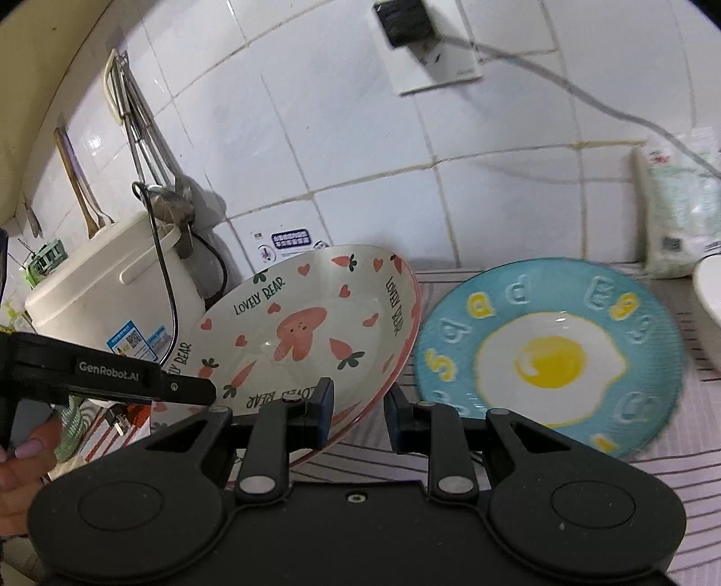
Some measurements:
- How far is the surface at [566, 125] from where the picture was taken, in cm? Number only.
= 23.5
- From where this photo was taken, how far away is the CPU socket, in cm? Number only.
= CPU socket not visible
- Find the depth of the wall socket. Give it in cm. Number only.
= 23.9
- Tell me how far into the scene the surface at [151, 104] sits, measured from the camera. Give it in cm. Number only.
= 36.2
